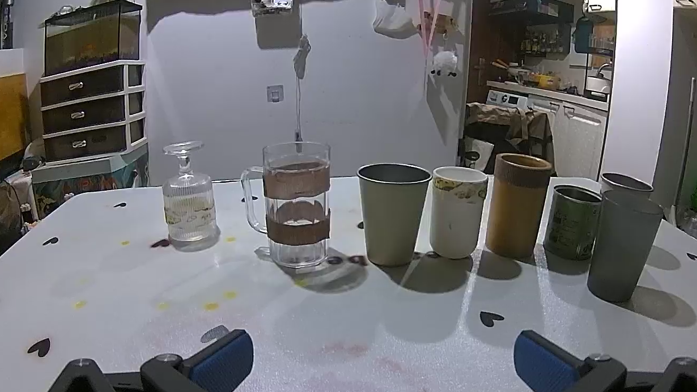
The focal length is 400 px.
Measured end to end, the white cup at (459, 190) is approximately 11 cm.
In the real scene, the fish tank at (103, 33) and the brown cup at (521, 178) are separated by 120 cm, point to point.
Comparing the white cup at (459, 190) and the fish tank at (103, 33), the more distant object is the fish tank.
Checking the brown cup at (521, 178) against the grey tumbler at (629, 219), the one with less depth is the grey tumbler.
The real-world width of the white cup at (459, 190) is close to 6 cm.
